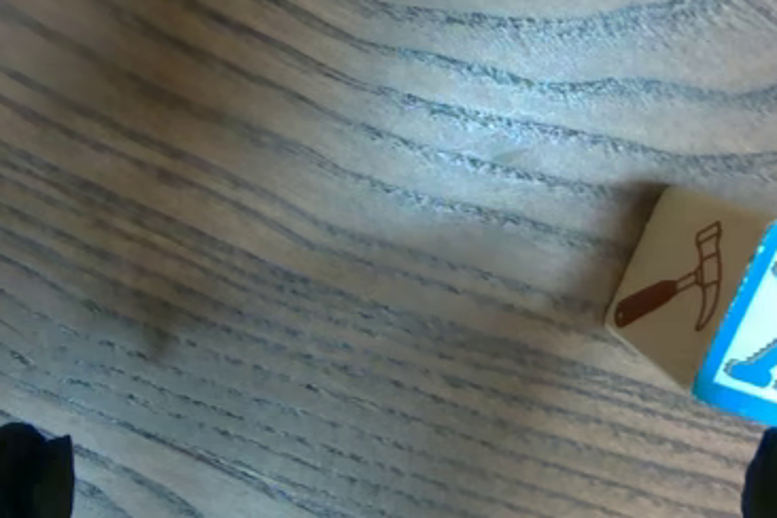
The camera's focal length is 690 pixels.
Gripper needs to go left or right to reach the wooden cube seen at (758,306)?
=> right
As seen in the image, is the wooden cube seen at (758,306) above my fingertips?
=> yes
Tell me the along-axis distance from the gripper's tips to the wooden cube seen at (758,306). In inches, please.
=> 0.7
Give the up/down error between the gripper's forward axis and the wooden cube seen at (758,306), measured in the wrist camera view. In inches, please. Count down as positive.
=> -0.6
